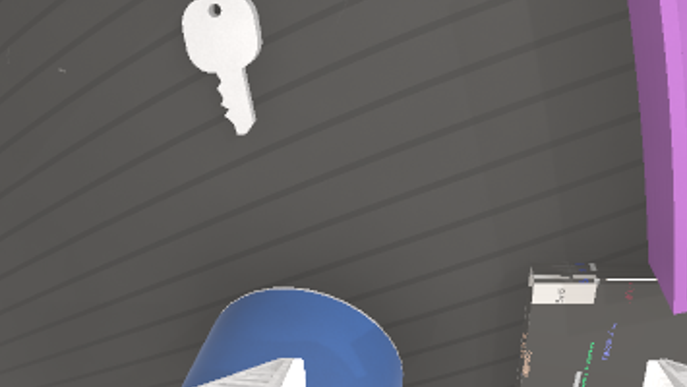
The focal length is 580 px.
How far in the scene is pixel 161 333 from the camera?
0.721 feet

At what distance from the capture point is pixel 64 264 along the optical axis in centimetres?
21.3

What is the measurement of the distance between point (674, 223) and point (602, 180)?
0.103 ft

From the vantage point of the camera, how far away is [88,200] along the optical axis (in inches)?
7.75

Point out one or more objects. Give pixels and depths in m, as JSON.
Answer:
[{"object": "book", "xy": [631, 324], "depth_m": 0.168}, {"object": "key", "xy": [225, 49], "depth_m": 0.159}]

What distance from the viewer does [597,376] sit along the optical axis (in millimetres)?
180

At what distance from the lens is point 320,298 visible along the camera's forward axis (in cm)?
18.7

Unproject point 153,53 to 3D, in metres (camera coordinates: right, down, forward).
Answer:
(-0.059, -0.043, 0.167)

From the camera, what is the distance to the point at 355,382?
16.4 centimetres

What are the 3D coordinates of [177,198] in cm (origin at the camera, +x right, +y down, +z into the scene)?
(-5.6, 0.1, 18.9)

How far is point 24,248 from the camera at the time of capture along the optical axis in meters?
0.215

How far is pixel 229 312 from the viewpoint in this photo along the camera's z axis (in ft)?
0.631
